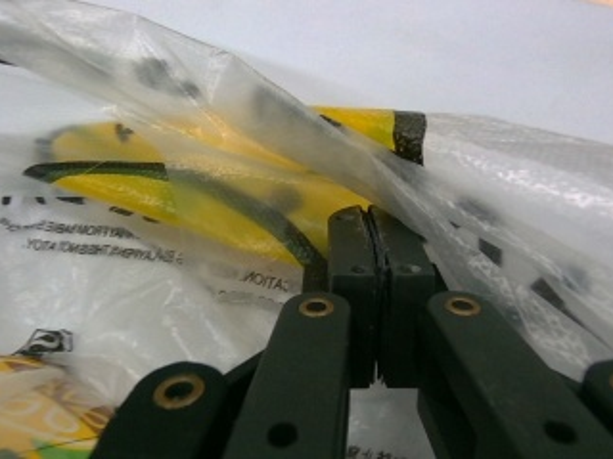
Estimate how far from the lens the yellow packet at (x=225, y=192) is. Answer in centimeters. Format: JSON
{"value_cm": 10.4}
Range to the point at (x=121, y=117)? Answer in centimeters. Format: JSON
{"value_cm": 13.2}
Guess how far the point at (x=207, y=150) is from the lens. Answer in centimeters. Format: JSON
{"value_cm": 11.4}
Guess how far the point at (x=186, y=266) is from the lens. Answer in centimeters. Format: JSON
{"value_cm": 10.4}
